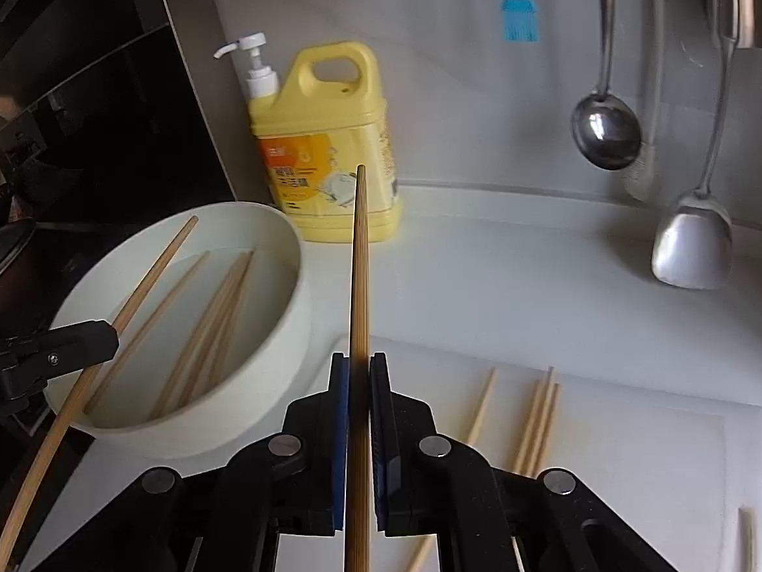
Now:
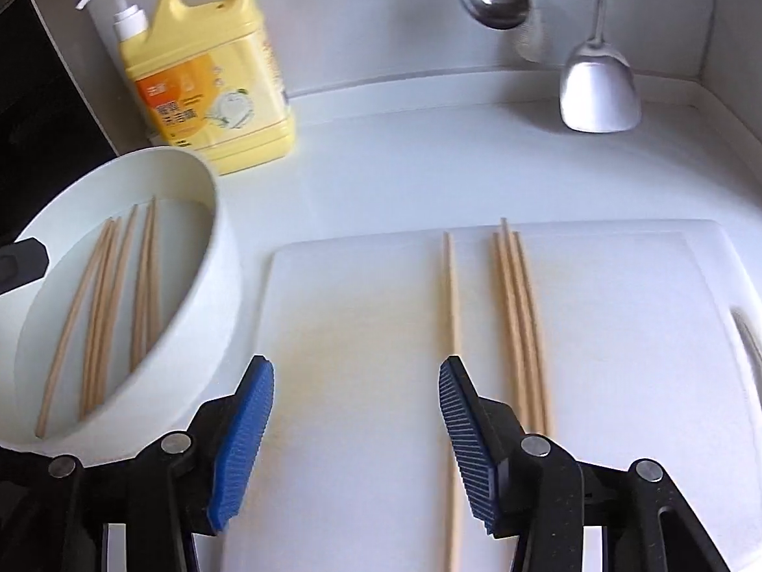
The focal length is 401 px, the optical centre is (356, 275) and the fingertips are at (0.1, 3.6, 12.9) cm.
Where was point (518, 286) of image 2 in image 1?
[536, 437]
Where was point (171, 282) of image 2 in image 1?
[244, 332]
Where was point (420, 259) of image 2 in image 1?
[461, 386]
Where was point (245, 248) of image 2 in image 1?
[318, 322]
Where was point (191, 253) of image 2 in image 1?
[269, 311]
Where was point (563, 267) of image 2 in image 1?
[587, 429]
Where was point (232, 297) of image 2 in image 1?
[292, 363]
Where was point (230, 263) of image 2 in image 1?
[298, 332]
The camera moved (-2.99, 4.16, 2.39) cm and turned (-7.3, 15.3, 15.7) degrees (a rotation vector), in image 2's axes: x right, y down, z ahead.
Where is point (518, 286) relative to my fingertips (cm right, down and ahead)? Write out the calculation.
In image 1: (536, 437)
Lens distortion: too large to triangulate
Estimated depth ≈ 24.0 cm
Right of the camera ≈ 10.3 cm
Down from the camera ≈ 0.7 cm
Offset = (right, down, depth) - fingertips = (10.3, 0.7, 24.0) - (0.1, 3.6, 12.9) = (10.2, -2.9, 11.1) cm
Between the fingers? no
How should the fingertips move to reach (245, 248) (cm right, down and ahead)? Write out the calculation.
In image 1: (318, 322)
Lens distortion: small
Corrected for the turn = (318, 322) rotated by (7.3, -15.3, -15.7) degrees = (215, 296)
Shift in y = 296 - 248 = 48 px
Pixels from centre = 296 - 275 = 21 px
Depth = (focal length * move down - pixels from centre * move ahead) / shift = (401 * 4.16 - 21 * 2.39) / 48 = (1668.16 - 50.19) / 48 = 1617.97 / 48 = 33.7 cm
Right of the camera ≈ -9.7 cm
Down from the camera ≈ -2.3 cm
Offset = (right, down, depth) - fingertips = (-9.7, -2.3, 33.7) - (0.1, 3.6, 12.9) = (-9.8, -5.9, 20.8) cm
Between the fingers? no
